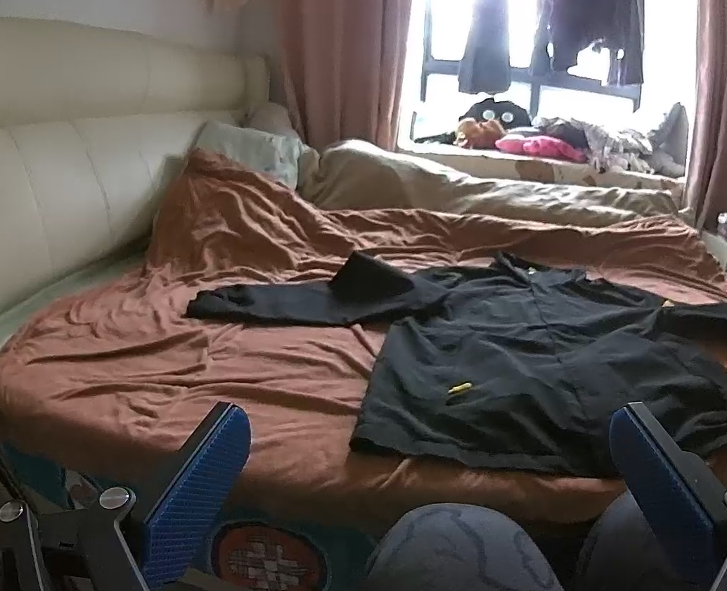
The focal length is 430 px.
What distance separates the spot at (369, 216) from the camera?
=> Approximately 127.3 cm
The spot at (364, 324) is how far from the camera?
=> Approximately 75.1 cm
Nearer to camera: the spot at (275, 210), or the spot at (671, 122)?
=> The spot at (275, 210)
Please estimate how far the spot at (121, 186) lies from the spot at (369, 216).
=> Approximately 73.4 cm
How do the spot at (461, 260) and the spot at (700, 84) compare, which is closer to the camera?
=> The spot at (461, 260)
